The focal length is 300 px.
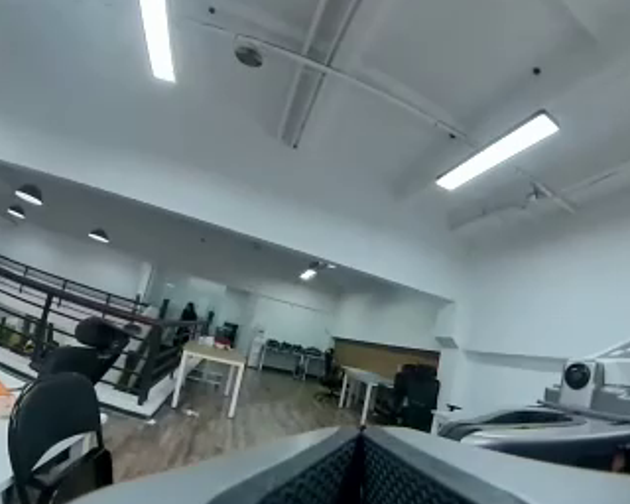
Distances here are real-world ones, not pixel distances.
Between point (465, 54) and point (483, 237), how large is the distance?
2.625 metres

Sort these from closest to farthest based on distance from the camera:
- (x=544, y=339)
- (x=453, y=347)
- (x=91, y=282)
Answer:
(x=544, y=339)
(x=453, y=347)
(x=91, y=282)

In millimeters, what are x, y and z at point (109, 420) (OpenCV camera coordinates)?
(-1991, 1512, 2286)

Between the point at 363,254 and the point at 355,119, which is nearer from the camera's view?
the point at 355,119

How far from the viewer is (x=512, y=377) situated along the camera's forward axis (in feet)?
8.993

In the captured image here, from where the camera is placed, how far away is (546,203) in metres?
2.725

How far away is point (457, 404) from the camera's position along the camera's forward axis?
10.779 feet

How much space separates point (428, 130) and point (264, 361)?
5167 millimetres

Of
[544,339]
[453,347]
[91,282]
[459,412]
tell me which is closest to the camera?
[544,339]

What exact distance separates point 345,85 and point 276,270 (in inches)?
154.84

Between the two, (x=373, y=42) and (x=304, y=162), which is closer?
(x=373, y=42)

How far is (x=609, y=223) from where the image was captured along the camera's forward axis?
2066 mm

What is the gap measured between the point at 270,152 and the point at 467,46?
2470 millimetres

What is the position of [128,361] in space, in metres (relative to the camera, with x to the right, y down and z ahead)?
(-2.409, 1.328, 3.376)

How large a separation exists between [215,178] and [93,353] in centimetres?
265.5

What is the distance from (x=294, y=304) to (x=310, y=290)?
425mm

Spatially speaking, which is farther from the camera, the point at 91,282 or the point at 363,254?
the point at 91,282

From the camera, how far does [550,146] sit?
2.189 m

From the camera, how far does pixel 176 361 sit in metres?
4.210

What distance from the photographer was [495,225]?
11.640ft

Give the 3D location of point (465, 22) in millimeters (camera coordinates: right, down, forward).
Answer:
(1015, -1693, 1706)

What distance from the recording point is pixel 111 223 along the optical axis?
17.484 ft

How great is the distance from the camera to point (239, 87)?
3.114 meters
